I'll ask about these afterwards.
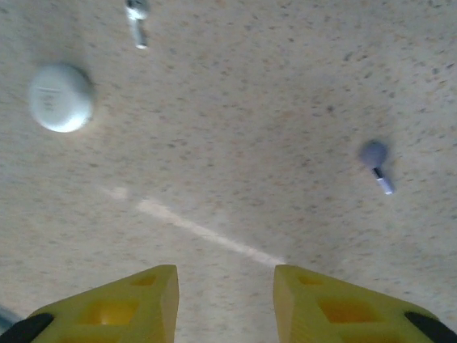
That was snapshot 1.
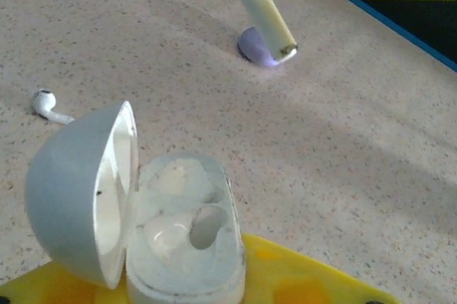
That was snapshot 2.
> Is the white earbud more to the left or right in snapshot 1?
left
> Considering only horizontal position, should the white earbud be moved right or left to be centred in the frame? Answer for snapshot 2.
right
